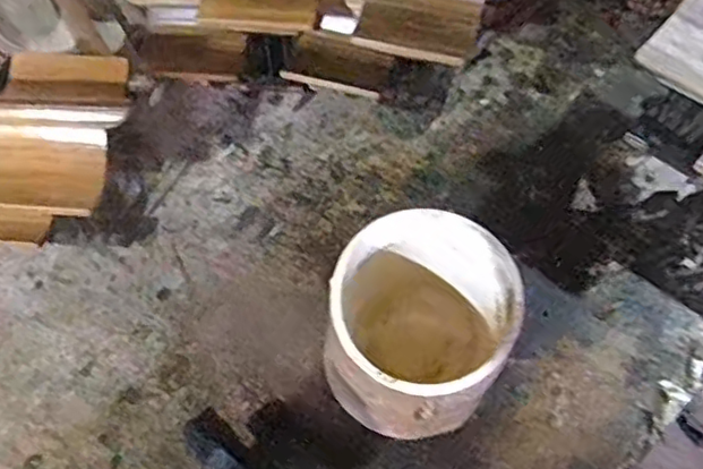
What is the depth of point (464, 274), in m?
0.34
